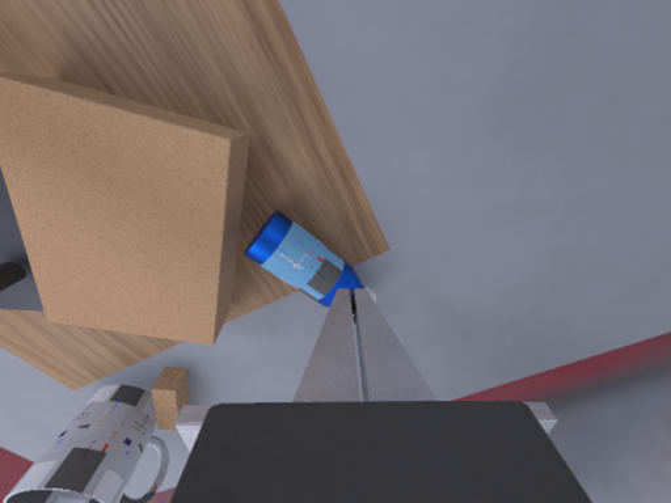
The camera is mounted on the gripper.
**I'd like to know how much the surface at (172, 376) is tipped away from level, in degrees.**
around 90°

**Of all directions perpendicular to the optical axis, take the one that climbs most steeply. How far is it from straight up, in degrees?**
around 62°

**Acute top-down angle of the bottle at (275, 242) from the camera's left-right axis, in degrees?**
around 42°

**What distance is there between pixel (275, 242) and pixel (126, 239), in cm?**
around 10 cm

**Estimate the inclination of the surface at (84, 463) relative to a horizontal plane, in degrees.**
around 89°

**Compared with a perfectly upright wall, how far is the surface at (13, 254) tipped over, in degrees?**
around 89°

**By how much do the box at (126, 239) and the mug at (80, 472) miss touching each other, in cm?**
around 15 cm

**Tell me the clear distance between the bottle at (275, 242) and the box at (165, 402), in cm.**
around 19 cm

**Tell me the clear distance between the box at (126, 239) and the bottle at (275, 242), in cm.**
around 1 cm

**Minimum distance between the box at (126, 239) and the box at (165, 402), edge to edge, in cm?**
around 10 cm

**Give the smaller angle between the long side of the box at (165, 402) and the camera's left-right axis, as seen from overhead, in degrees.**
around 78°

